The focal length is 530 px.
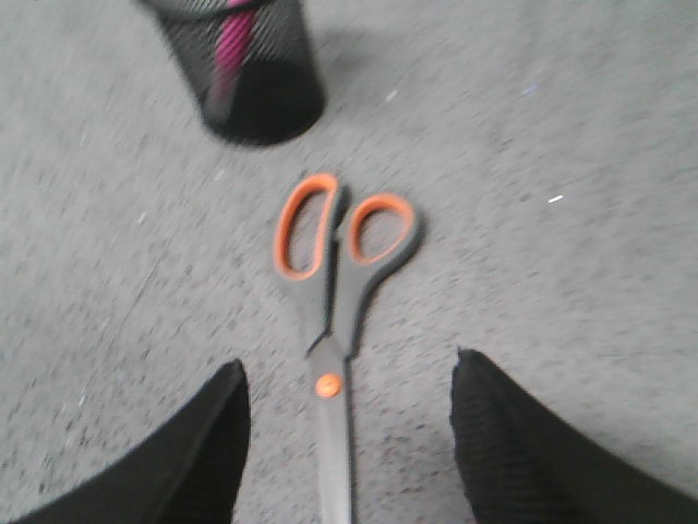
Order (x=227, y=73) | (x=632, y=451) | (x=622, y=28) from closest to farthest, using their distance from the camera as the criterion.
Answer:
(x=632, y=451) < (x=227, y=73) < (x=622, y=28)

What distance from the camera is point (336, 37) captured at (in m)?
0.381

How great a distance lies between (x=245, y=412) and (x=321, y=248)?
16.8cm

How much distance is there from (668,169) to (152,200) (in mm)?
287

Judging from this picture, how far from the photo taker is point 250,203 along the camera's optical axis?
1.001ft

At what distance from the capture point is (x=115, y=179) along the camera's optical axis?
1.069 feet

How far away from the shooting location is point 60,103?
0.370 metres

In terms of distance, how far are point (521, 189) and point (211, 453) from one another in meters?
0.244

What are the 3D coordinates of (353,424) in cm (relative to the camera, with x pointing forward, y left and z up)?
(23.3, 0.0, -7.5)

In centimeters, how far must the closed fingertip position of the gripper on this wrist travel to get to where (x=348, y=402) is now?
12.4

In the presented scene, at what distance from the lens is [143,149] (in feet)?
1.108

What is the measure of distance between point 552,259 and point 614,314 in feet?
0.125

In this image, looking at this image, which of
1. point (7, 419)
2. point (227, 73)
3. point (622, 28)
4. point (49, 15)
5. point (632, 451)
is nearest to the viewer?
point (632, 451)

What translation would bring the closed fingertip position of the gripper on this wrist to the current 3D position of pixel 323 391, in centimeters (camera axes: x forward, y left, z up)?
(11.7, 1.4, -3.0)

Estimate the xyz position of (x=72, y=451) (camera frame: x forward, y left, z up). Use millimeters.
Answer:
(239, 124, -89)

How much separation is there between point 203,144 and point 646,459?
0.933 ft

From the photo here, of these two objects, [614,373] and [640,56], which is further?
[640,56]

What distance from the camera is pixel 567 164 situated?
0.972ft

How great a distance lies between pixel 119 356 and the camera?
0.858 feet

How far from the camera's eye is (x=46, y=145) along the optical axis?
34.8 centimetres

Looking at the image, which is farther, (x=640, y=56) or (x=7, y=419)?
(x=640, y=56)

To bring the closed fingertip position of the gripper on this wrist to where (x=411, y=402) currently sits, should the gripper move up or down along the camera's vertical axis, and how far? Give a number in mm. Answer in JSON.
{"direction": "down", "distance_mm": 35}

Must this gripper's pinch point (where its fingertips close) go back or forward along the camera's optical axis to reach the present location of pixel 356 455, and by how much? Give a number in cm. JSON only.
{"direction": "forward", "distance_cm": 10.8}

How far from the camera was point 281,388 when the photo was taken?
24.5 cm

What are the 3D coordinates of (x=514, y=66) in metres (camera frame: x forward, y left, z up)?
(0.345, -0.103, 0.118)

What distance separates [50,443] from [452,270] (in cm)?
20.2
